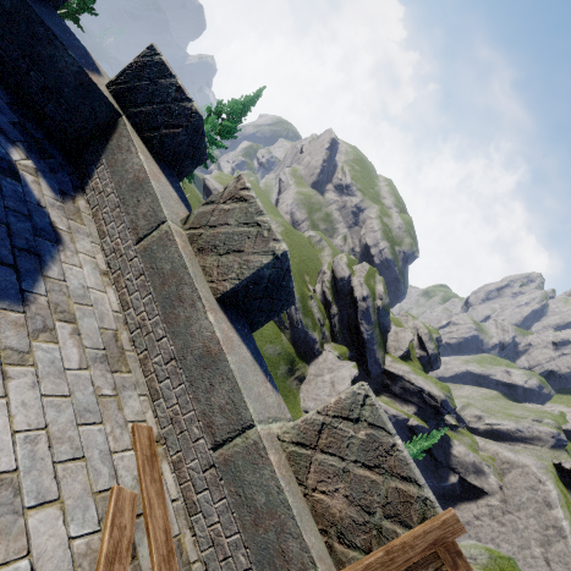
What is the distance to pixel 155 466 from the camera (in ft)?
12.2

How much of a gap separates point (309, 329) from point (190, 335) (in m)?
52.0

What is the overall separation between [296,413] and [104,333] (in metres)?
48.0

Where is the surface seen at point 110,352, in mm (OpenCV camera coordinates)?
(-1869, 721, 4214)

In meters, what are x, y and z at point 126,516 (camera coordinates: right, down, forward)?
(-1.27, 1.85, 3.15)

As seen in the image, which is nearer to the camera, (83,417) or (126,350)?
(83,417)

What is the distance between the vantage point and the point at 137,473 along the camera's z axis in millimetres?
3548

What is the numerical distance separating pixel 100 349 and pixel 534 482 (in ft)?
219

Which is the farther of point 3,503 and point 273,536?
point 273,536

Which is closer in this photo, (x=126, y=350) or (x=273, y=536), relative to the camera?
(x=273, y=536)

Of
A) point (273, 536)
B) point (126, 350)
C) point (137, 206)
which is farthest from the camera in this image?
point (137, 206)

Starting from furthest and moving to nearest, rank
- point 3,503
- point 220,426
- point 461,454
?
point 461,454
point 220,426
point 3,503

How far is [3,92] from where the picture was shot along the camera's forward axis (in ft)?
17.9

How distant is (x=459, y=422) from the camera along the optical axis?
2536 inches

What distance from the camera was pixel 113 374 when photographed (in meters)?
4.04

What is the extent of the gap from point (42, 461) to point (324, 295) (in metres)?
57.7

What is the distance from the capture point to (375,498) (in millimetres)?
3398

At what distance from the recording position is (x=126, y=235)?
5.09 metres

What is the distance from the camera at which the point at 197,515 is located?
3690mm

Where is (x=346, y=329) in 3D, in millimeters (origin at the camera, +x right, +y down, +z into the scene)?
(9427, 6784, 60046)

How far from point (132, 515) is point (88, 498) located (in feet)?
1.31

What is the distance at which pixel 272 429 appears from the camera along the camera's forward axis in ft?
12.8

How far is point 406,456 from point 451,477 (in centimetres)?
6580
